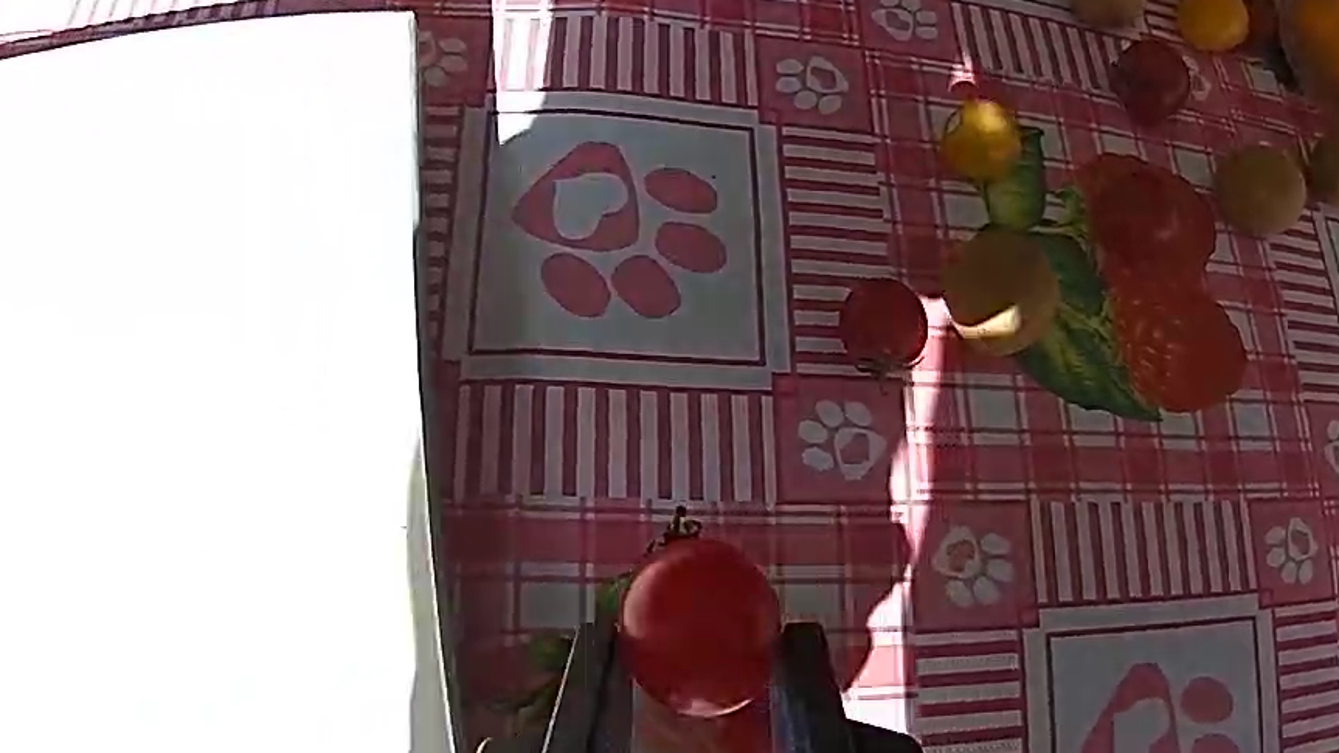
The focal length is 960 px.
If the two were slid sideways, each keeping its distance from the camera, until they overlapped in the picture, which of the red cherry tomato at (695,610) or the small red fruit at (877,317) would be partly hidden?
the small red fruit
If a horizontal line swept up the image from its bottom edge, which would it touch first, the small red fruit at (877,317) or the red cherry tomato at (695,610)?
the red cherry tomato
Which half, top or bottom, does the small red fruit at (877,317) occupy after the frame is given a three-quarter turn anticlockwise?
bottom
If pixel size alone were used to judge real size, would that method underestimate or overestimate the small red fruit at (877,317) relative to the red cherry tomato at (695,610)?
underestimate
